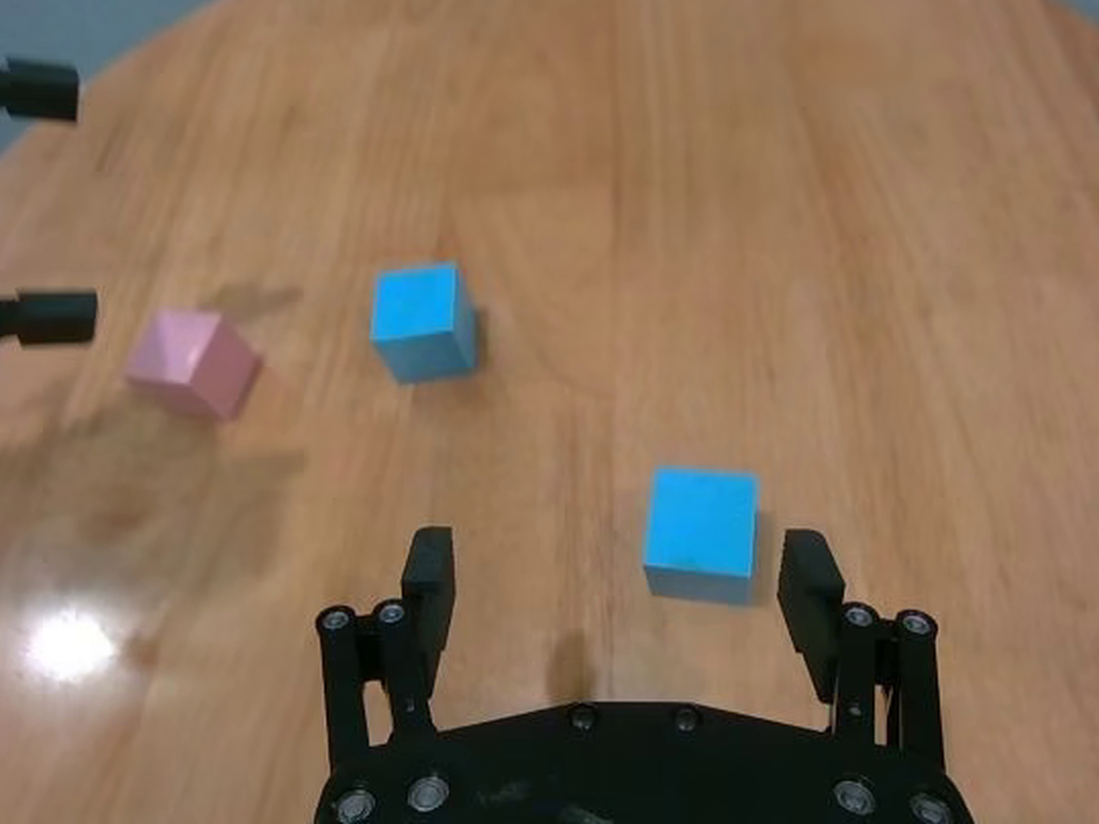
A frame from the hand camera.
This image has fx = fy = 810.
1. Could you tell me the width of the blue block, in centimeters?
3.1
